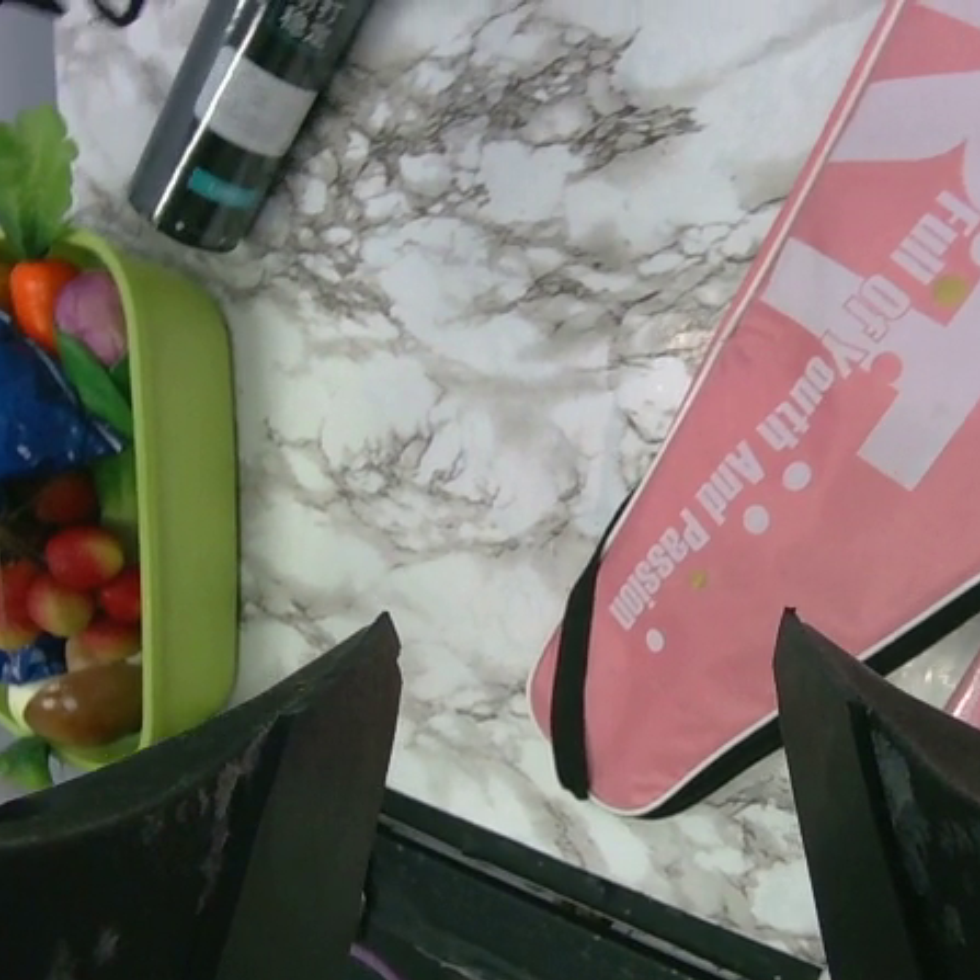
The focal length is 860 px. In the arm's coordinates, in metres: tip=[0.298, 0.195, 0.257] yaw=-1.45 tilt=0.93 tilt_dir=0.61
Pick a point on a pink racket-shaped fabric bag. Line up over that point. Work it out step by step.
Pink racket-shaped fabric bag: pixel (965, 329)
Spot straight below the gripper: (894, 541)
Gap right in the image ≈ 0.024 m
Gap up in the image ≈ 0.076 m
Image right, in the arm's axes = (cos(yaw), sin(yaw)) = (cos(-1.45), sin(-1.45)) = (0.121, -0.993)
Image up, in the arm's axes = (-sin(yaw), cos(yaw)) = (0.993, 0.121)
Move = gap right × image right + gap up × image up = 0.024 × (0.121, -0.993) + 0.076 × (0.993, 0.121) = (0.078, -0.015) m
New position = tip + move = (0.298, 0.195) + (0.078, -0.015) = (0.376, 0.180) m
Distance to move = √(0.078² + (-0.015)²) = 0.079 m
Already lined up (within 0.02 m)? 0.079 ≥ 0.02, so no
